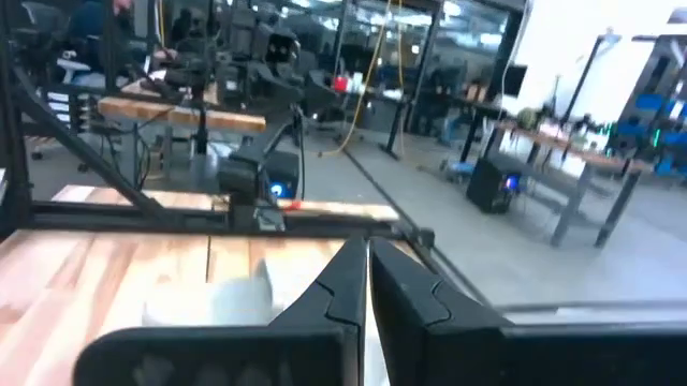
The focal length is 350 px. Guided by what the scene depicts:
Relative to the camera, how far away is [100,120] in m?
1.546

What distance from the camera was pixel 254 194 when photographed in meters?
0.671

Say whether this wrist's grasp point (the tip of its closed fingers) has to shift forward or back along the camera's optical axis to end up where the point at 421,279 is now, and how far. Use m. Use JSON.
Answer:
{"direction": "back", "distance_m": 0.033}

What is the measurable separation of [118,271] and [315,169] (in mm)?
3367

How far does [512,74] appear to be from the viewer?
4.090m

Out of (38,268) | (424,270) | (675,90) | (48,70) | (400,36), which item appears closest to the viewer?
(424,270)

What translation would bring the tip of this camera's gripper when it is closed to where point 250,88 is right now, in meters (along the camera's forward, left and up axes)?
(0.326, 0.124, 0.147)

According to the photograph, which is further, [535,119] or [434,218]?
[535,119]

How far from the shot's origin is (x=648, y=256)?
3454 millimetres

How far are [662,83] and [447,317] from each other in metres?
5.151

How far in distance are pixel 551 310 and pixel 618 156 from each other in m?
1.897

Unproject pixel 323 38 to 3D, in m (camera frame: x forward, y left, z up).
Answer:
(4.763, 0.249, 2.100)

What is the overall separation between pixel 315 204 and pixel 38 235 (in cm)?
54.4

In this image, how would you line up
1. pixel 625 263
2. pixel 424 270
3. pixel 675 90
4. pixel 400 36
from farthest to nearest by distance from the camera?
pixel 400 36
pixel 675 90
pixel 625 263
pixel 424 270

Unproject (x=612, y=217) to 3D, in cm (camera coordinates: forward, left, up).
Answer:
(346.1, -271.6, -26.0)

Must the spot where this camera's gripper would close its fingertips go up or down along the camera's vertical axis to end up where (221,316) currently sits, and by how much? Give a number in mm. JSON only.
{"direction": "down", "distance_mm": 126}

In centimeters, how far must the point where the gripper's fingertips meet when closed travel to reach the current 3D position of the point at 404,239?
71.7

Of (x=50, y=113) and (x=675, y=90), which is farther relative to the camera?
(x=675, y=90)

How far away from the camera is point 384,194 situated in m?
3.619

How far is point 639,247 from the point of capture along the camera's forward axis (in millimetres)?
3646

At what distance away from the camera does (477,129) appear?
4.595 metres

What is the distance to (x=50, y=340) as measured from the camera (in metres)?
0.404

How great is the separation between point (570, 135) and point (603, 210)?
35.41 inches

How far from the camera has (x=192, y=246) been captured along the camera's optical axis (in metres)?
0.632

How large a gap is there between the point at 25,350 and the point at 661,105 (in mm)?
5154

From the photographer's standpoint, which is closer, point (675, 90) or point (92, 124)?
point (92, 124)

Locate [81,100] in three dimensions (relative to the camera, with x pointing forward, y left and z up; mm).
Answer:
(1501, 1135, 396)
